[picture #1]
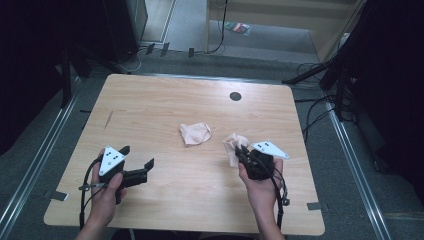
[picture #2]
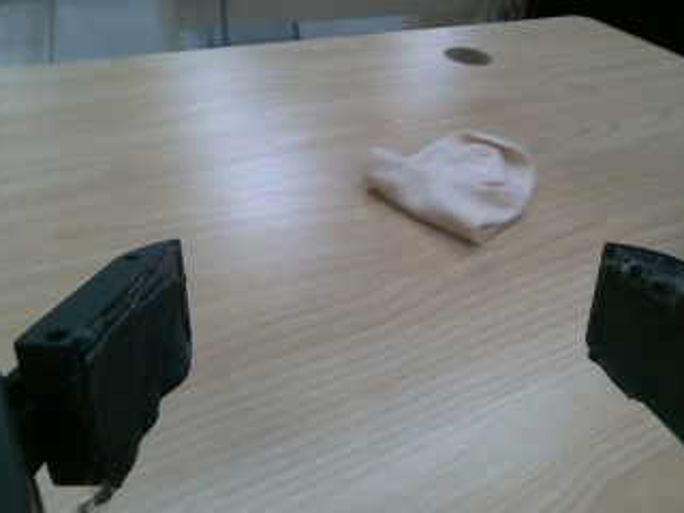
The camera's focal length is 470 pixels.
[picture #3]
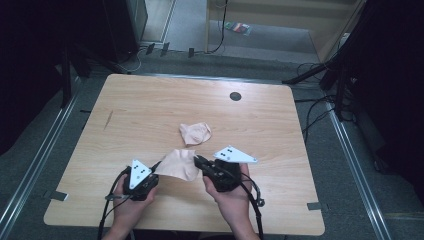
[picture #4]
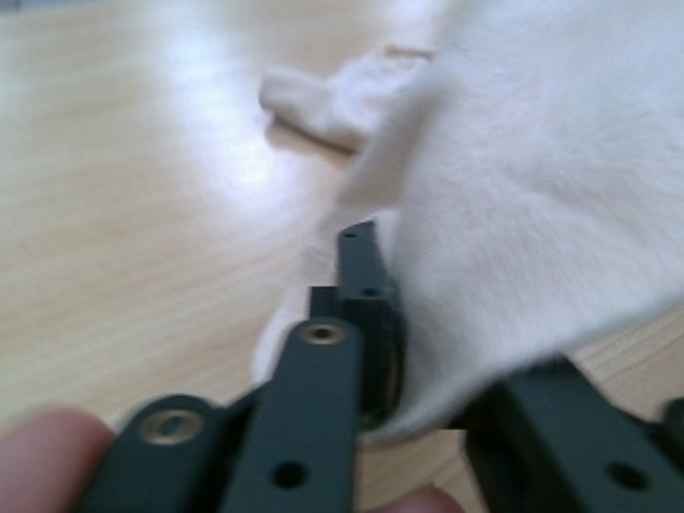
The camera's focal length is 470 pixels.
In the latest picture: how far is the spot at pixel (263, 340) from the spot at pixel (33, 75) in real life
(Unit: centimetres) 26.6 centimeters
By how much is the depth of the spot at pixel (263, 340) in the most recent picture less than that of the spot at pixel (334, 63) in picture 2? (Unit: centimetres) 28.9 centimeters
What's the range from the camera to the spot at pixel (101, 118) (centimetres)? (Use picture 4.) 25.9 centimeters
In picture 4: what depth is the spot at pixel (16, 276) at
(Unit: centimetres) 17.8 centimeters
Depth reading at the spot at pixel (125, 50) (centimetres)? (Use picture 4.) 32.3 centimeters
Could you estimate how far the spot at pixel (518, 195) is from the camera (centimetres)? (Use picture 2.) 29.0 centimeters
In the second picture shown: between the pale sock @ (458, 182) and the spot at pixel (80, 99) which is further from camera The spot at pixel (80, 99)
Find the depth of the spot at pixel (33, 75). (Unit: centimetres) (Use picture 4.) 29.7 centimeters
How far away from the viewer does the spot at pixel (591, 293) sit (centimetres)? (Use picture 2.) 24.4 centimeters
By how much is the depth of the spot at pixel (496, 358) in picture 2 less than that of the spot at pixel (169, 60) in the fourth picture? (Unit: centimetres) 10.0 centimeters
